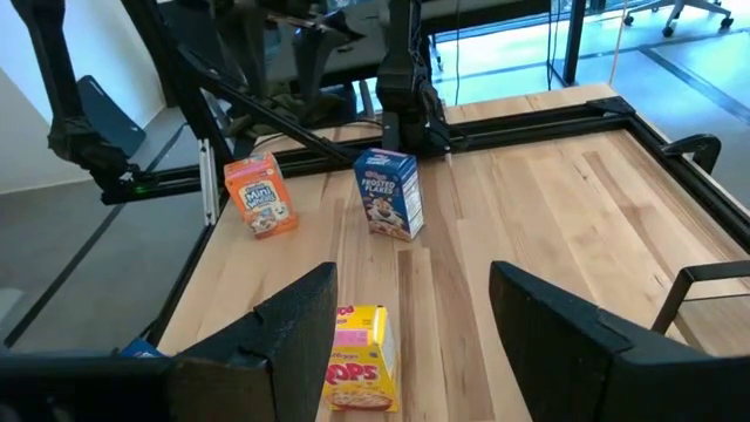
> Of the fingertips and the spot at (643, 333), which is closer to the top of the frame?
the fingertips
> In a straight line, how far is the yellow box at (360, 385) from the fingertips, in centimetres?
27.6
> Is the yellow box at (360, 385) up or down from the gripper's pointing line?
down
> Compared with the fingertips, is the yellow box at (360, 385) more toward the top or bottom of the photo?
bottom
